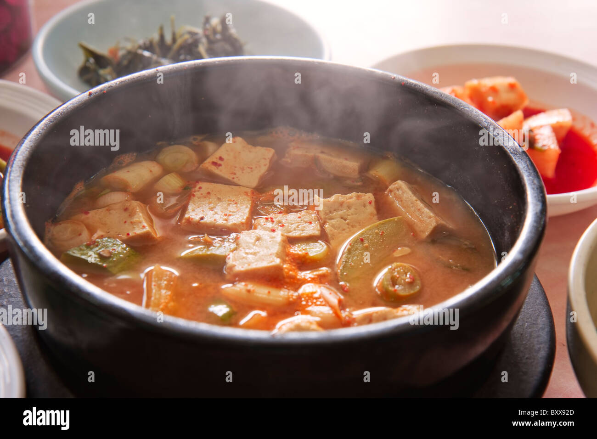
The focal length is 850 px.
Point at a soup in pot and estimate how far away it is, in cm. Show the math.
Position in the image: (270, 232)
Endpoints: (48, 221), (489, 242)
Size in the image = √((489 - 48)² + (242 - 221)²) = 441 px
True size ≈ 14.4 cm
Depth = focal length × true size / size in the image = 850 × 14.4 / 441 = 27.8 cm
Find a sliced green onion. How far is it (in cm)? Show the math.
Position in the image: (133, 176)
Endpoints: (103, 184), (162, 168)
Size in the image = √((162 - 103)² + (184 - 168)²) = 61 px
True size ≈ 2.1 cm
Depth = focal length × true size / size in the image = 850 × 2.1 / 61 = 29.3 cm
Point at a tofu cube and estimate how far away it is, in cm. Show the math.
Position in the image: (121, 222)
Endpoints: (72, 217), (153, 226)
Size in the image = √((153 - 72)² + (226 - 217)²) = 81 px
True size ≈ 2.6 cm
Depth = focal length × true size / size in the image = 850 × 2.6 / 81 = 27.3 cm
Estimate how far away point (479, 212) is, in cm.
28.6
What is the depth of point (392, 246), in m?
0.28
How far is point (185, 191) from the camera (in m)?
0.30
